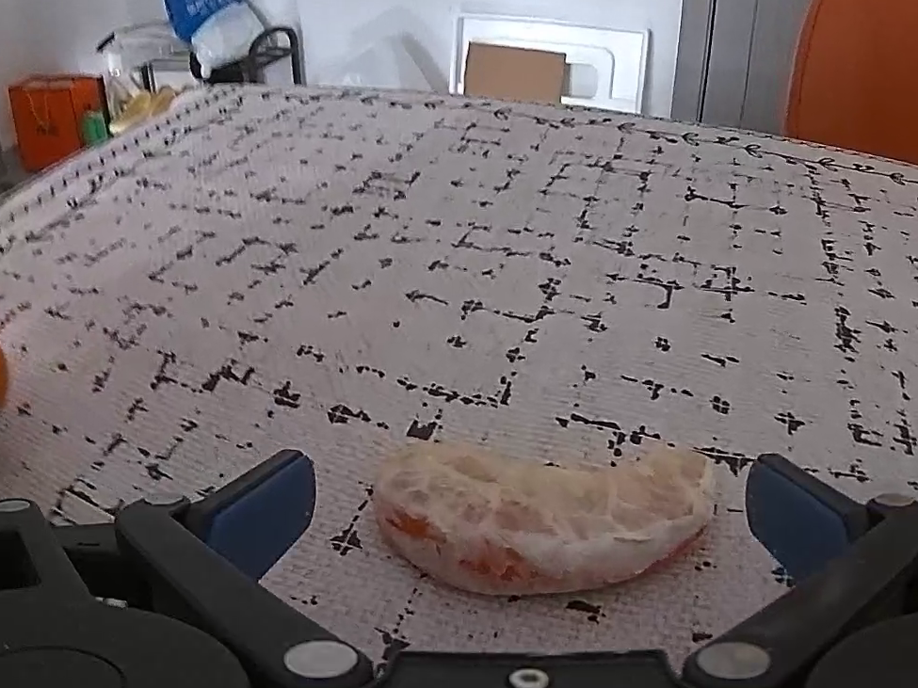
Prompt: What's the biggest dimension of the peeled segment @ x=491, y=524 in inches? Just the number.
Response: 3.1

